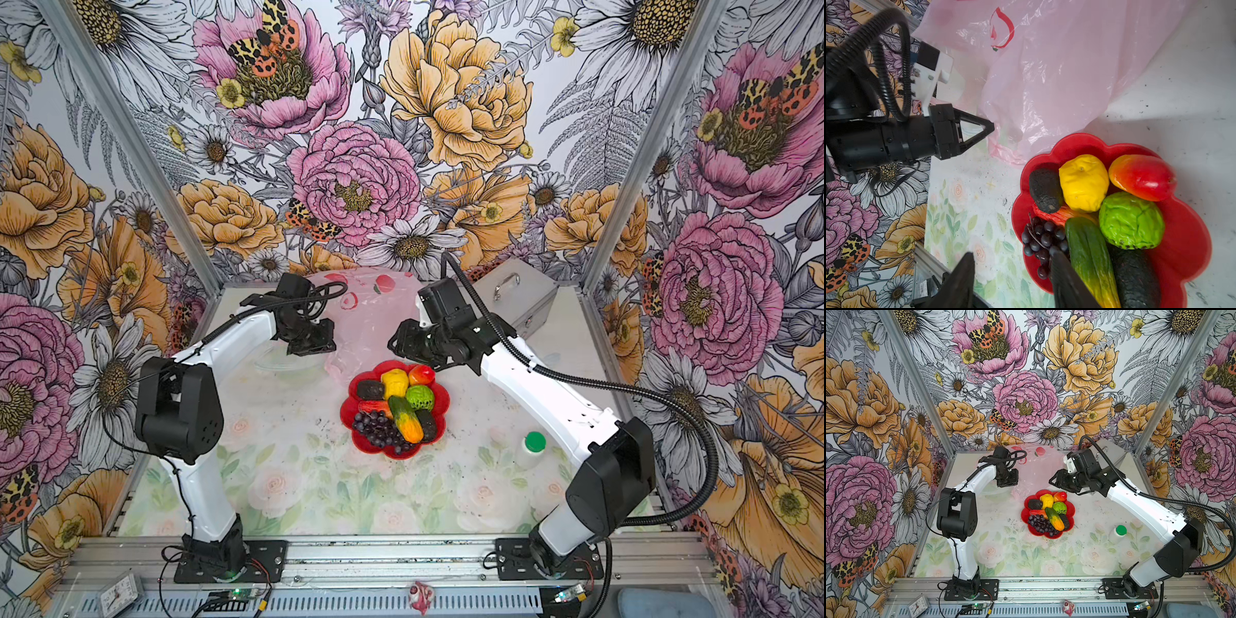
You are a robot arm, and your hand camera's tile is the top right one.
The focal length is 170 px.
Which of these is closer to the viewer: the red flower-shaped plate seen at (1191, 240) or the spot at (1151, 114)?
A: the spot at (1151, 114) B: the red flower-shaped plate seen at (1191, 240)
B: the red flower-shaped plate seen at (1191, 240)
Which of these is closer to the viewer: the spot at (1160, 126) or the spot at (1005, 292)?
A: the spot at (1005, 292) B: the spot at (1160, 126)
B: the spot at (1160, 126)
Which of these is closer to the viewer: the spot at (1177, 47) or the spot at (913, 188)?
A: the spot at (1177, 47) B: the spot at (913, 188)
A: the spot at (1177, 47)
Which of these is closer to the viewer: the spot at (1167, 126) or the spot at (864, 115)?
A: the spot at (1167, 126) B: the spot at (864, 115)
B: the spot at (864, 115)
